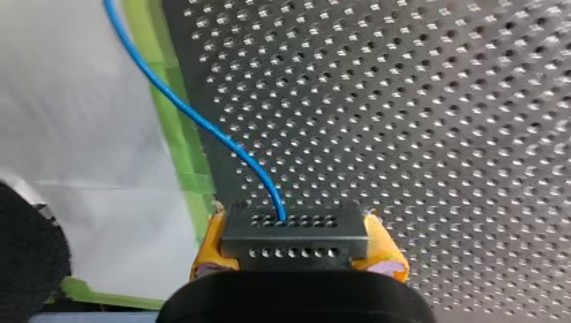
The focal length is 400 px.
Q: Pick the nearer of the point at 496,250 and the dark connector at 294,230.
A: the dark connector at 294,230
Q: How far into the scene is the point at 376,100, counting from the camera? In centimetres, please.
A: ~34.8 cm
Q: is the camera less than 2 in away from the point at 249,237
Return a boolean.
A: false
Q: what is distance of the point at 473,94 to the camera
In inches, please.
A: ~12.7 in
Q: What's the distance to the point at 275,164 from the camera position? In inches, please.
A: ~16.3 in
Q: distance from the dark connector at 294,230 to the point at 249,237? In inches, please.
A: ~0.5 in
